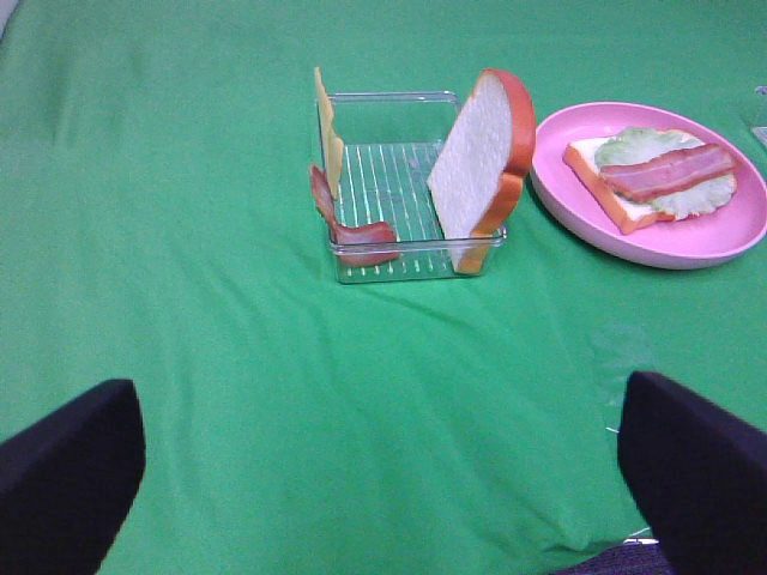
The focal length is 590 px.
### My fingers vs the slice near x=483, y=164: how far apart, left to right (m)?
right 0.079

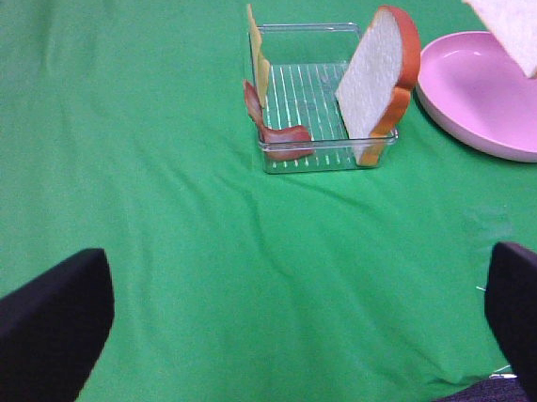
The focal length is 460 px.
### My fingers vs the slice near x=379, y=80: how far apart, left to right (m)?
right 0.079

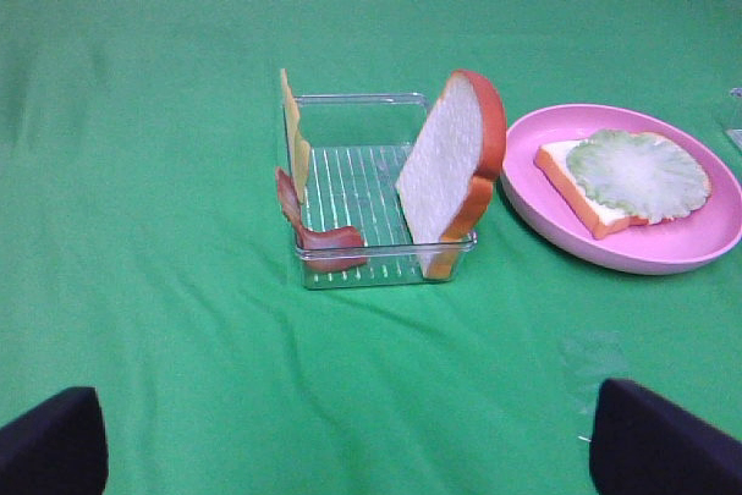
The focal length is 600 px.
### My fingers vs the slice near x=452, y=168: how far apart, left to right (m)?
right 0.079

